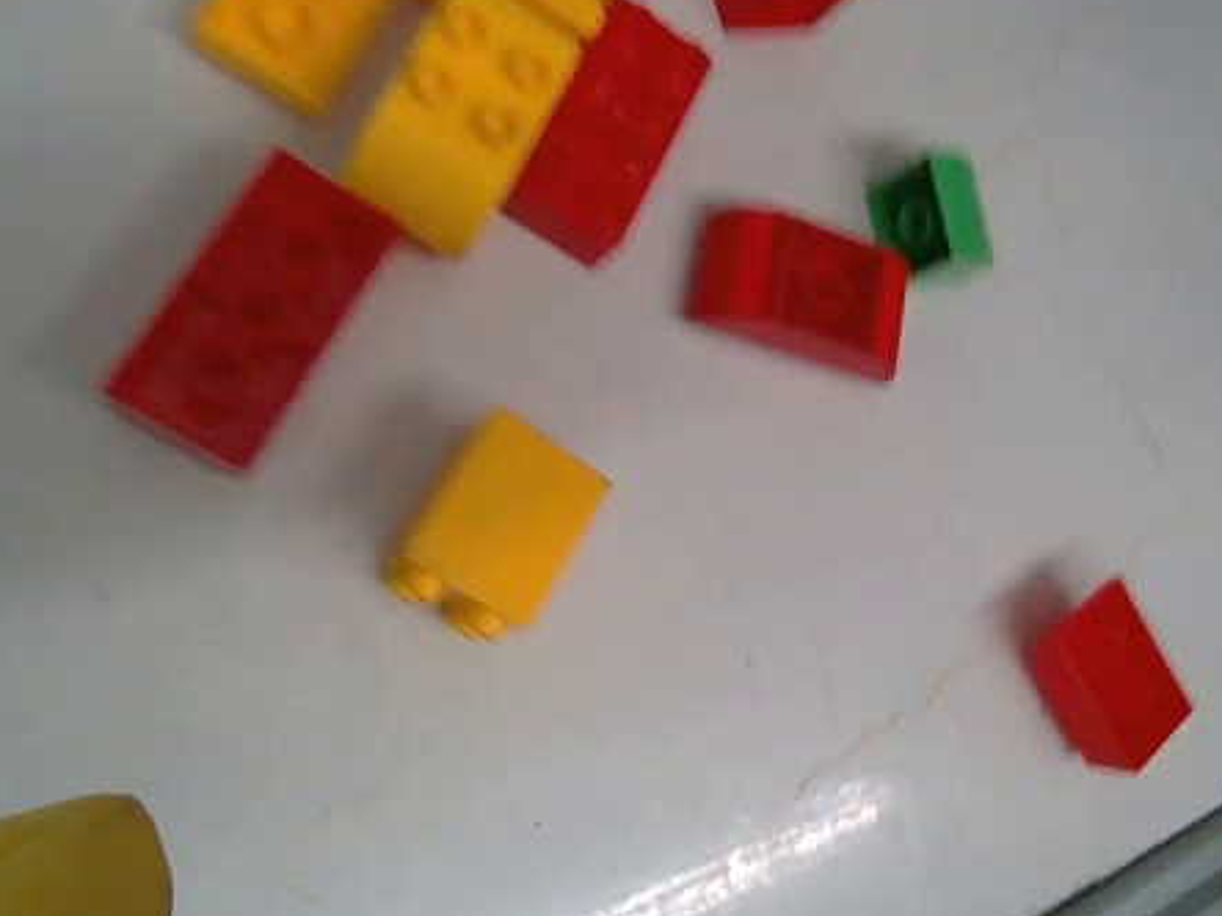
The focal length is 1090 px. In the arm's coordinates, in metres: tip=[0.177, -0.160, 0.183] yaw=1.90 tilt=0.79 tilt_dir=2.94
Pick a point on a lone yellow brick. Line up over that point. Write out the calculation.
Lone yellow brick: pixel (495, 525)
Going straight down, the gripper lands at: (360, 747)
Error right in the image ≈ 0.019 m
Error up in the image ≈ 0.046 m
Image right, in the arm's axes = (cos(yaw), sin(yaw)) = (cos(1.90), sin(1.90)) = (-0.323, 0.946)
Image up, in the arm's axes = (-sin(yaw), cos(yaw)) = (-0.946, -0.323)
Move = error right × image right + error up × image up = 0.019 × (-0.323, 0.946) + 0.046 × (-0.946, -0.323) = (-0.050, 0.003) m
Target = tip + move = (0.177, -0.160) + (-0.050, 0.003) = (0.127, -0.157) m
Length of the move = √((-0.050)² + 0.003²) = 0.050 m
Already lined up (within 0.02 m)? 0.050 ≥ 0.02, so no
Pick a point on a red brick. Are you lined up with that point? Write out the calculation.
Red brick: pixel (1107, 674)
Going straight down, the gripper lands at: (360, 747)
Error right in the image ≈ 0.200 m
Error up in the image ≈ 0.014 m
Image right, in the arm's axes = (cos(yaw), sin(yaw)) = (cos(1.90), sin(1.90)) = (-0.323, 0.946)
Image up, in the arm's axes = (-sin(yaw), cos(yaw)) = (-0.946, -0.323)
Move = error right × image right + error up × image up = 0.200 × (-0.323, 0.946) + 0.014 × (-0.946, -0.323) = (-0.078, 0.185) m
Target = tip + move = (0.177, -0.160) + (-0.078, 0.185) = (0.099, 0.025) m
Length of the move = √((-0.078)² + 0.185²) = 0.201 m
Lined up (within 0.02 m)? 0.201 ≥ 0.02, so no
